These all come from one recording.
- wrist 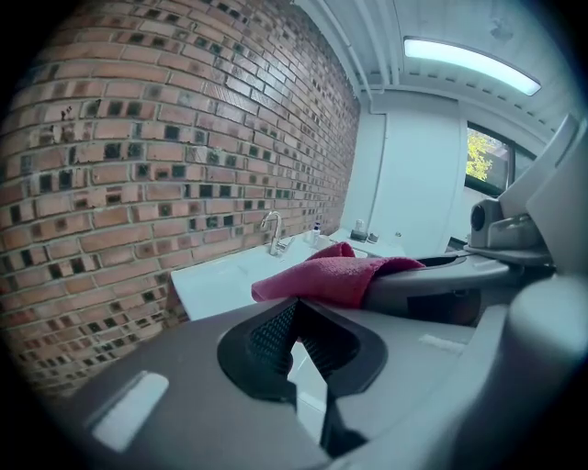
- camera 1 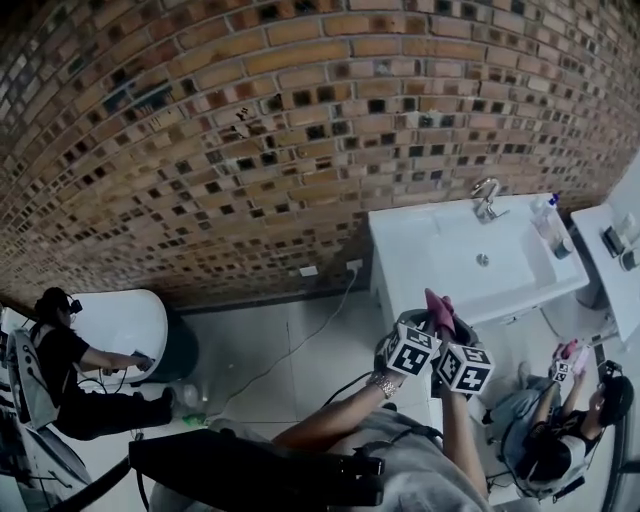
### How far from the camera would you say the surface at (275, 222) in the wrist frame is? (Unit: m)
Approximately 0.785 meters.

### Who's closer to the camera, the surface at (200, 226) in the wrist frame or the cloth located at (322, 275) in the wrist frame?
That's the cloth located at (322, 275) in the wrist frame.

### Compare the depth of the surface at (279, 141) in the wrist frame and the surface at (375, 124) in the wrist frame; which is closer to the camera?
The surface at (279, 141) in the wrist frame.

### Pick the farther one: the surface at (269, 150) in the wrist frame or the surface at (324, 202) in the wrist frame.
The farther one is the surface at (324, 202) in the wrist frame.

